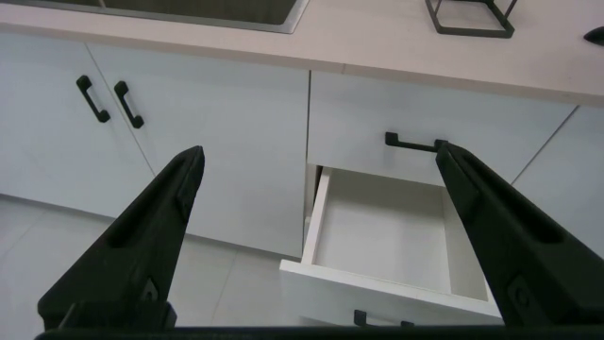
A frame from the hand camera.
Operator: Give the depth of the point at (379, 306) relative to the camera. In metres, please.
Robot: 0.50 m
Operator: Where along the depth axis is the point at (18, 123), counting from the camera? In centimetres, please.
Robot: 75 cm
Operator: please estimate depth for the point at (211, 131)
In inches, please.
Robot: 24 in
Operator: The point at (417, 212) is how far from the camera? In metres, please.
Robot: 0.76 m
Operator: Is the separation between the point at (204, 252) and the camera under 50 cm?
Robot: no
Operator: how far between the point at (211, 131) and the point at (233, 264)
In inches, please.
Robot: 22 in
